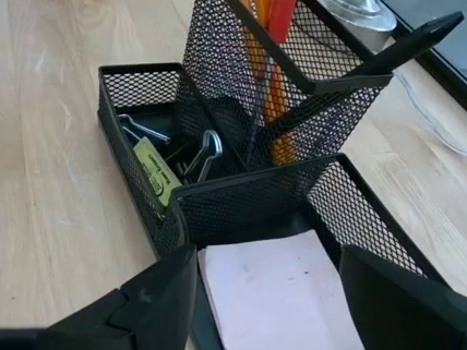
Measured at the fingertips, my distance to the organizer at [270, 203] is 90 millimetres.
